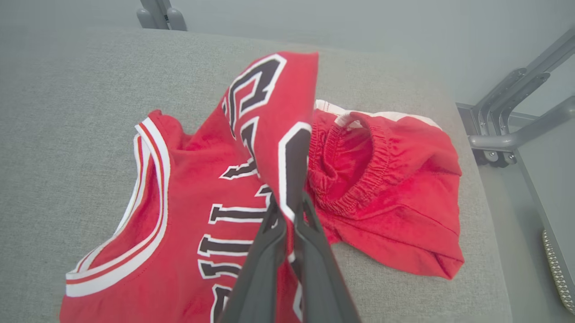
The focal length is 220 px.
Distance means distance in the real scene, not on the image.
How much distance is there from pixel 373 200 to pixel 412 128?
3.37 inches

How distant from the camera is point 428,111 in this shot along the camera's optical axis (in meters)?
0.291

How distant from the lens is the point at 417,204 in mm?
195

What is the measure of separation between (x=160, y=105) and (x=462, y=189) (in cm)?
35.8

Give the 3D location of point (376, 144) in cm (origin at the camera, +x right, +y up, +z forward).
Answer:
(7.3, 1.3, 17.9)

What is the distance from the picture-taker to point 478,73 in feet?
1.967

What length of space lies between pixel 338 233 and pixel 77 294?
0.658 ft

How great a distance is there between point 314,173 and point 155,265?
13.8cm

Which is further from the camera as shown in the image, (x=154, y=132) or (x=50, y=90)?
(x=50, y=90)

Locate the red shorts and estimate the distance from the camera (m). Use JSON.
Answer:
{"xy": [395, 189], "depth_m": 0.194}

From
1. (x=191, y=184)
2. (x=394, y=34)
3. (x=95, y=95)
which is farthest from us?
(x=394, y=34)

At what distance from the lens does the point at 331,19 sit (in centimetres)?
53.4

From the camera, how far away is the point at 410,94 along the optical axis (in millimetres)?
306

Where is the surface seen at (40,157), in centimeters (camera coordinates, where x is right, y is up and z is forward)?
(-25.1, 0.3, 21.6)

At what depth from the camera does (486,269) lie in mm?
211

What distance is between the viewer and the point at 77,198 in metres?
0.200

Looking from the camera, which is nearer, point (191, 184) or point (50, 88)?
point (191, 184)

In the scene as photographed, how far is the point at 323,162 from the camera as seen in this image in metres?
0.212
